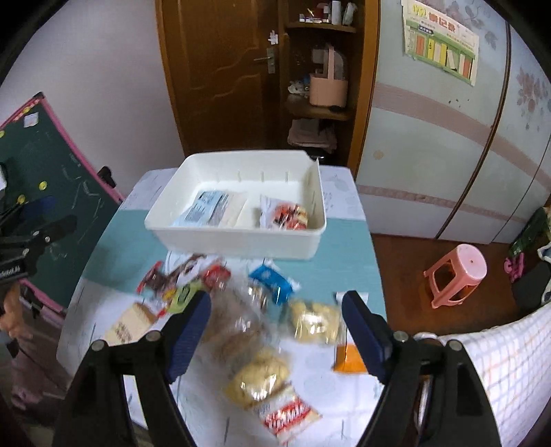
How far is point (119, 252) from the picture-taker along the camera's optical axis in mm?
384

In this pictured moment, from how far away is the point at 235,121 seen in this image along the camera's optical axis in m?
1.37

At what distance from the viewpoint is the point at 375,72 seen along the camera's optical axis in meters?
0.53

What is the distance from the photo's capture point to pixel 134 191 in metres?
0.53

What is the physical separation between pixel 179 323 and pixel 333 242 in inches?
13.52

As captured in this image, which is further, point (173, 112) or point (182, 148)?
point (182, 148)

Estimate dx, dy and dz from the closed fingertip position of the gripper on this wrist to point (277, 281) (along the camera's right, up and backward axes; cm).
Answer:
(0.1, -3.2, -18.5)

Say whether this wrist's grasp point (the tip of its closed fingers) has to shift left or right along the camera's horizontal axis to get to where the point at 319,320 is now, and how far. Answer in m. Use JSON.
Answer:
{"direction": "right", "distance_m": 0.058}

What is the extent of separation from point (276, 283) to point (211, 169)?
33.8 cm

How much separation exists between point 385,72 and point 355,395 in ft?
3.11

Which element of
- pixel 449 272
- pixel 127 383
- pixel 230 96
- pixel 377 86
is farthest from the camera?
pixel 230 96

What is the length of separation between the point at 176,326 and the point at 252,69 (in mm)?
1500

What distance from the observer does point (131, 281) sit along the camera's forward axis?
338 millimetres

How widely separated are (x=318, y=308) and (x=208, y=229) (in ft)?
0.65

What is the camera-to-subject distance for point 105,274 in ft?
1.14

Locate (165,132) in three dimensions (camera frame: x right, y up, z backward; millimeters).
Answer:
(-830, 779, -1274)

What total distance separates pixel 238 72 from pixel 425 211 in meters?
1.49

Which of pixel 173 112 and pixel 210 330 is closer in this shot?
pixel 210 330

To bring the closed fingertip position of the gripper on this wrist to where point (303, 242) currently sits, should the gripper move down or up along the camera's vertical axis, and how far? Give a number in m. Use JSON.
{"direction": "up", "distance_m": 0.028}

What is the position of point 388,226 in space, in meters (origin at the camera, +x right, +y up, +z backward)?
(0.691, 0.065, -1.163)

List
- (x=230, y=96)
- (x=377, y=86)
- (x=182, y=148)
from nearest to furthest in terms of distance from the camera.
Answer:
(x=377, y=86) < (x=230, y=96) < (x=182, y=148)

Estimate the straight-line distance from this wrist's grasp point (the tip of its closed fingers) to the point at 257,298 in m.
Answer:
0.17

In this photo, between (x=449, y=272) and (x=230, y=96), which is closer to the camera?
(x=449, y=272)

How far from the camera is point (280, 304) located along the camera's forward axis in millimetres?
313

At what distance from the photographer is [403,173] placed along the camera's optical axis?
872 millimetres

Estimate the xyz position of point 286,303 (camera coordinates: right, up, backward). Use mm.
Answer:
(15, -103, -314)

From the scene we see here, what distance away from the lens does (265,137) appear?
1462mm
